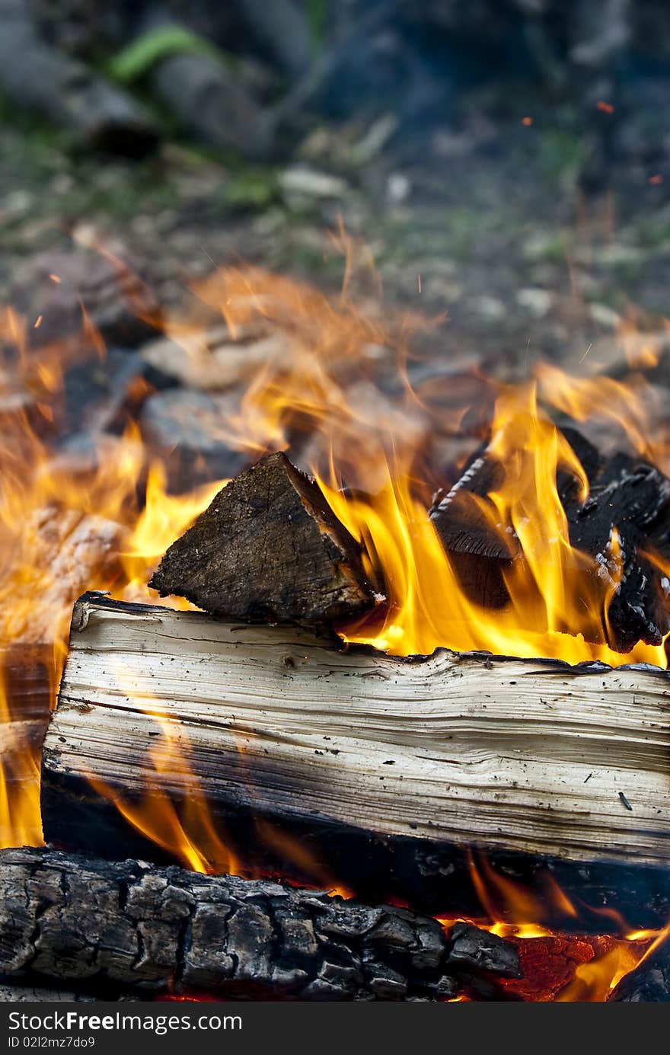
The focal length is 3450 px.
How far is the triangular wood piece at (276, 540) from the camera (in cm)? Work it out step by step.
Opposite edges: (148, 582), (372, 584)
Real size ≈ 9.7 cm
Size in pixels = √((372 - 148)² + (584 - 582)²) = 224 px
Distance = focal length × real size / size in pixels = 3450 × 9.7 / 224 = 149.4 cm
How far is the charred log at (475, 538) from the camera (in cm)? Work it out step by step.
Opposite edges: (476, 451), (498, 609)
Real size ≈ 7.1 cm
Size in pixels = √((498 - 476)² + (609 - 451)²) = 160 px
Distance = focal length × real size / size in pixels = 3450 × 7.1 / 160 = 153.1 cm
